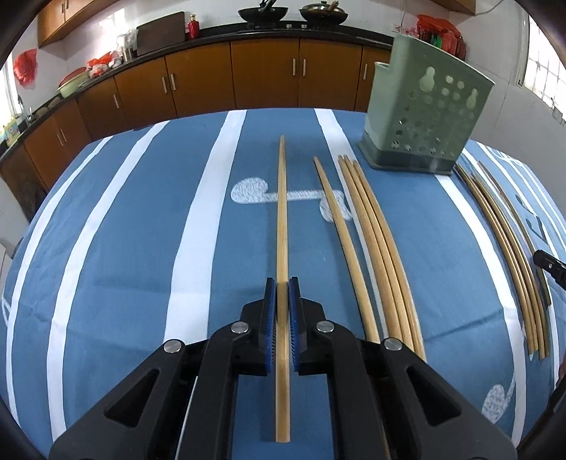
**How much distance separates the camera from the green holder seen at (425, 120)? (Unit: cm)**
16.1

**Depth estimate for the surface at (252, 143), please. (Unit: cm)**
23.6

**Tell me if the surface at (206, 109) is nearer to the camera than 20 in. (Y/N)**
N

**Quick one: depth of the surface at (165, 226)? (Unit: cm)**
16.1

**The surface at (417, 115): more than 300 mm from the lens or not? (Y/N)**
N

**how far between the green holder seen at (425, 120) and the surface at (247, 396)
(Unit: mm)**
262

